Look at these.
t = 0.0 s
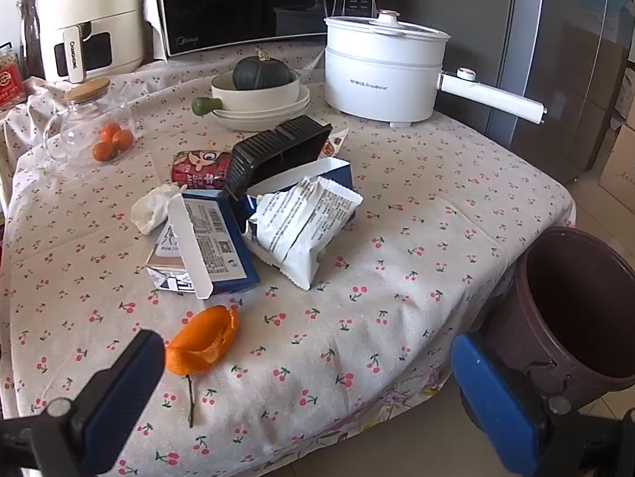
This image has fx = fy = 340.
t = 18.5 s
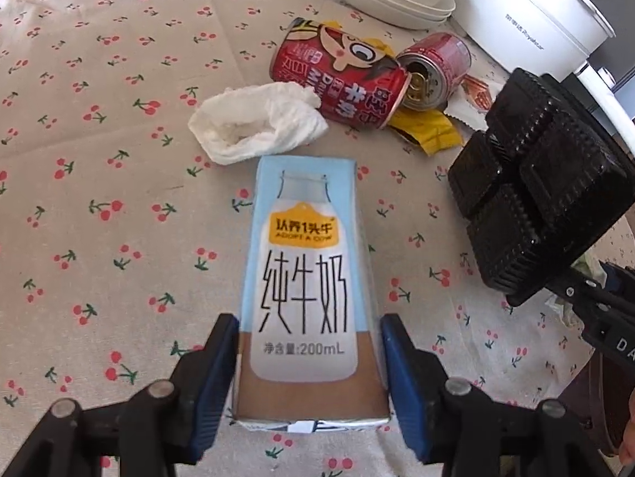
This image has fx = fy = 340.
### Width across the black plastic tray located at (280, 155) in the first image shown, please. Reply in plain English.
The width across the black plastic tray located at (280, 155) in the first image shown works out to 4.1cm.

